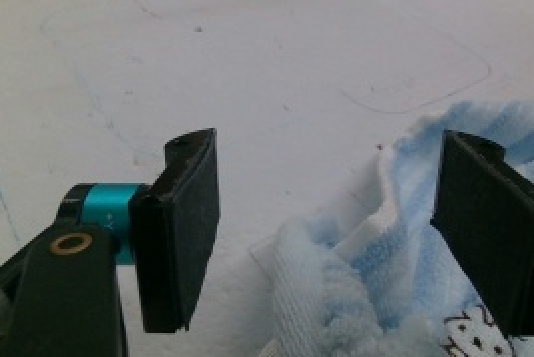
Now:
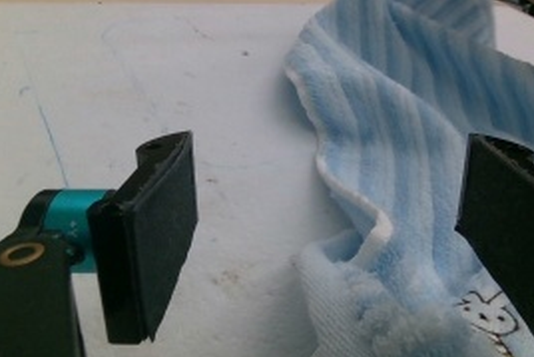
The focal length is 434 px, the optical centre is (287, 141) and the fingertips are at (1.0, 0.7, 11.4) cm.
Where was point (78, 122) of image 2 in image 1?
[14, 126]
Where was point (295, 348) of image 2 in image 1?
[255, 347]
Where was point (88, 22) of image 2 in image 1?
[25, 14]
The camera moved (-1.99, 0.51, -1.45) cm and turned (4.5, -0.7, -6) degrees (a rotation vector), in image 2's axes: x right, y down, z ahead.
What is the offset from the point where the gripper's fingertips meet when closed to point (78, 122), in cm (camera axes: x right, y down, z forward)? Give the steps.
Match in image 1: (14, 126)
Lens distortion: small
Corrected for the turn = (14, 126) rotated by (-4.5, 0.7, 6) degrees = (23, 132)
Disparity in x = 23 - 78 = -55 px
Pixels from centre = 23 - 287 = -264 px
Depth = (focal length * move right - pixels from centre * move ahead) / disparity = (434 * (-1.99) - (-264) * (-1.45)) / (-55) = (-863.66 - 382.8) / (-55) = -1246.46 / (-55) = 22.7 cm
Right of the camera = (x - centre x) * depth / focal length = (78 - 287) * 22.7 / 434 = -10.9 cm
Down from the camera = (y - centre y) * depth / focal length = (122 - 141) * 22.7 / 434 = -1.0 cm
Offset = (right, down, depth) - fingertips = (-10.9, -1.0, 22.7) - (1.0, 0.7, 11.4) = (-11.9, -1.7, 11.3) cm
Between the fingers? no
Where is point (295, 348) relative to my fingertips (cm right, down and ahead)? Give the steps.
Match in image 1: (255, 347)
Lens distortion: small
Corrected for the turn = (255, 347) rotated by (-4.5, 0.7, 6) degrees = (235, 386)
Disparity in x = 235 - 295 = -60 px
Pixels from centre = 235 - 287 = -52 px
Depth = (focal length * move right - pixels from centre * move ahead) / disparity = (434 * (-1.99) - (-52) * (-1.45)) / (-60) = (-863.66 - 75.4) / (-60) = -939.06 / (-60) = 15.7 cm
Right of the camera = (x - centre x) * depth / focal length = (295 - 287) * 15.7 / 434 = 0.3 cm
Down from the camera = (y - centre y) * depth / focal length = (348 - 141) * 15.7 / 434 = 7.5 cm
Offset = (right, down, depth) - fingertips = (0.3, 7.5, 15.7) - (1.0, 0.7, 11.4) = (-0.7, 6.8, 4.3) cm
Between the fingers? no
